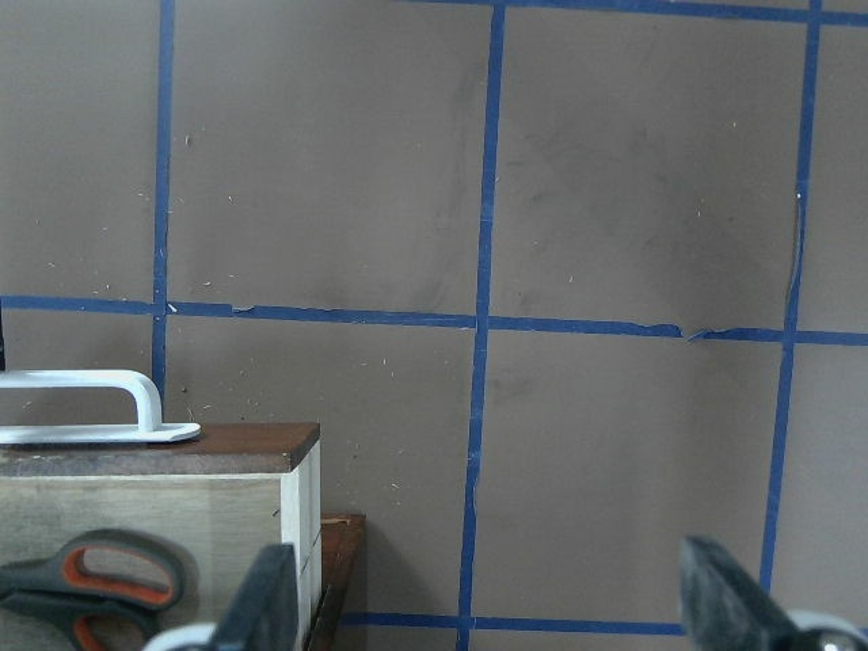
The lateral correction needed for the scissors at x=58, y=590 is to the left.
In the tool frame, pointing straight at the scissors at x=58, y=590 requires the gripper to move down.
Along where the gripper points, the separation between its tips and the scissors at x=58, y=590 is 0.14 metres.
